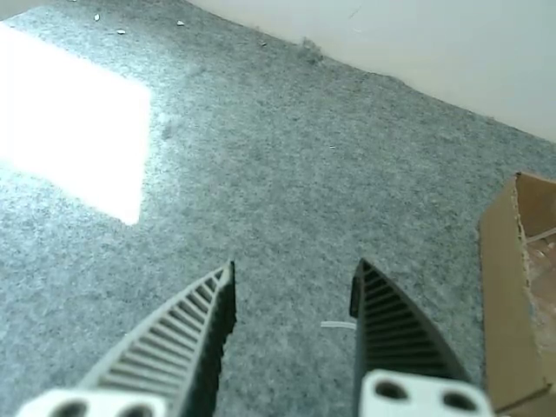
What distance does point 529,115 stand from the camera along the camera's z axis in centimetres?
49.2

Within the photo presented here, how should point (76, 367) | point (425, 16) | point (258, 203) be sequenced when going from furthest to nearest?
point (425, 16) → point (258, 203) → point (76, 367)

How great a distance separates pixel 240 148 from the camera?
0.383 metres

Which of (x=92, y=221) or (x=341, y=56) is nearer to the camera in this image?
(x=92, y=221)

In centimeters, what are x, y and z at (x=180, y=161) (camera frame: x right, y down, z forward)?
(-9.1, -4.6, 36.3)

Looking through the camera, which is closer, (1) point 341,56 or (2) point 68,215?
(2) point 68,215

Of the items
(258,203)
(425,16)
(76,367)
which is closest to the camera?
(76,367)

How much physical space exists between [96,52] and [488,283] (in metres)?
0.465

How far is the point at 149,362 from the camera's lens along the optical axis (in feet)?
0.279

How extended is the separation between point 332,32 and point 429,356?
1.731 feet

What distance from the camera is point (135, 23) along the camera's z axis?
1.621 ft

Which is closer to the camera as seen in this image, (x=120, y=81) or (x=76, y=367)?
(x=76, y=367)

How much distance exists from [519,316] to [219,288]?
0.227m

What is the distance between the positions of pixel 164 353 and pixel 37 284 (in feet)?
0.768

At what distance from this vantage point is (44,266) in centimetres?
28.2

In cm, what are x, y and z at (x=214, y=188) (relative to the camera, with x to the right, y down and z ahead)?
(-5.7, -2.0, 34.8)

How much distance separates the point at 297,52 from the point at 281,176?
0.214 metres

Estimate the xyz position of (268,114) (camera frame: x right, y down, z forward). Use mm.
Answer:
(-11, -104, 419)

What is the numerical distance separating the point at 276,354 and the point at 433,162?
0.262 metres

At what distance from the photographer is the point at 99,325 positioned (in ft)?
0.855

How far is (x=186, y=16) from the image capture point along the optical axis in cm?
51.5

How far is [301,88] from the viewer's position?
45.4cm

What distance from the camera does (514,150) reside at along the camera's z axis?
0.440 metres
